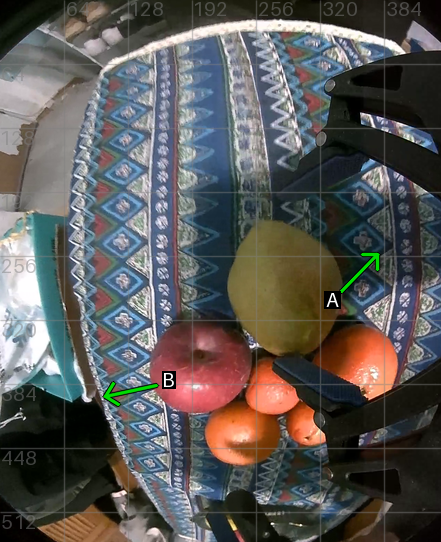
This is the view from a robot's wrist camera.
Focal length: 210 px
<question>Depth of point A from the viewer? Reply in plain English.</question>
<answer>Relative to the camera, point A sits at a depth of 13.2 cm.</answer>
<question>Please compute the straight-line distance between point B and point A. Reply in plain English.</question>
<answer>Measured point to point, point B and point A are 30.1 cm apart.</answer>
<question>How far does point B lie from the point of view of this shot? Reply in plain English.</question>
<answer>Looking through the camera, point B is about 18.6 cm away.</answer>
